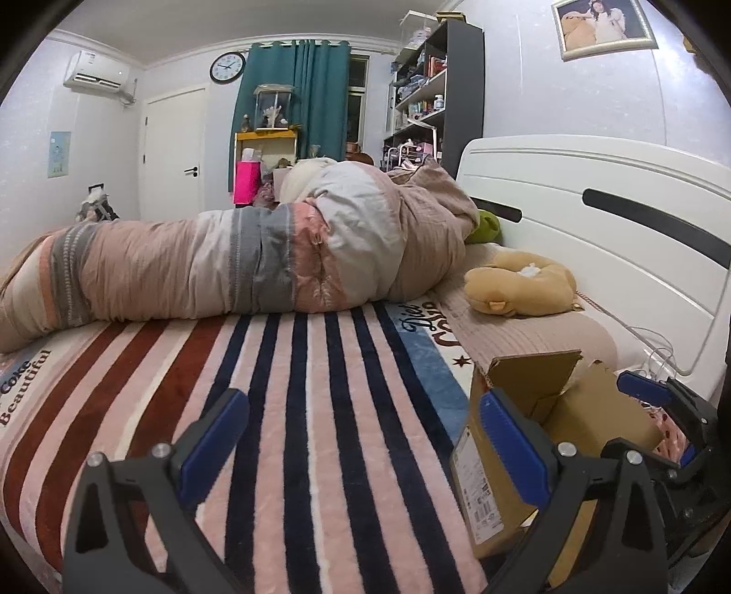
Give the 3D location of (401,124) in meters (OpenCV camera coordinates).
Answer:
(0.313, -1.585, 2.002)

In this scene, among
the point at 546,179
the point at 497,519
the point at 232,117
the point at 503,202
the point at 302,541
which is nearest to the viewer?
the point at 497,519

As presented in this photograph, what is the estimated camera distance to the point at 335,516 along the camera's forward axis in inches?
9.87

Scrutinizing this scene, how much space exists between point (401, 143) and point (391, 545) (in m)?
2.606

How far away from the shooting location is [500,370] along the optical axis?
9.97 inches

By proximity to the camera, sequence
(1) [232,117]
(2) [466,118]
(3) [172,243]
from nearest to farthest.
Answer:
(3) [172,243] < (2) [466,118] < (1) [232,117]

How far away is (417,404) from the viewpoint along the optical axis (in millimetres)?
428

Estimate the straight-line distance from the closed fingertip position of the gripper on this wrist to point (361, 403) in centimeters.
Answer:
31.6

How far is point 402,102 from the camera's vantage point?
1906mm

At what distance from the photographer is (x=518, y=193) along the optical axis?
915mm

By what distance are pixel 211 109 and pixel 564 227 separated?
10.652 feet

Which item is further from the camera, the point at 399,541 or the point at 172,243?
the point at 172,243

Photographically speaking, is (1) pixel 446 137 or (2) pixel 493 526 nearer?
(2) pixel 493 526

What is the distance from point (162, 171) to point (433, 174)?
3.136m

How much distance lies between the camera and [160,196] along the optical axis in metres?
2.367

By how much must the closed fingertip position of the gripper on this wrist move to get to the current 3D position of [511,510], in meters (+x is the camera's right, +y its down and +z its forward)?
(0.122, 0.132, 0.035)

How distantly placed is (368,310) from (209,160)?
2.818 m

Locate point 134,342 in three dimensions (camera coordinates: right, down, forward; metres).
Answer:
(-0.519, 0.074, 0.473)

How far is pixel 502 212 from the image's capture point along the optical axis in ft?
3.346

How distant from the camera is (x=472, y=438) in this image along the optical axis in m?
0.258

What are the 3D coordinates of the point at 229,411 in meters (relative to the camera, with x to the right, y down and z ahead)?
(-0.052, 0.039, 0.094)

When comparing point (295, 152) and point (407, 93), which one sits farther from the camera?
point (295, 152)

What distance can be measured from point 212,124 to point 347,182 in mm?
2774

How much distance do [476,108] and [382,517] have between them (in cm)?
180.7

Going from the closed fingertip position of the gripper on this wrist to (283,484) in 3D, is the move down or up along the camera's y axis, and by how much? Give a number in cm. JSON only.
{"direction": "down", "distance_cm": 17.5}

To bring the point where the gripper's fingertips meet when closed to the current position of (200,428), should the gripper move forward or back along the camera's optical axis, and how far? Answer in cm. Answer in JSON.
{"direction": "back", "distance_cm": 5.3}

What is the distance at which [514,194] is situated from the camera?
3.089ft
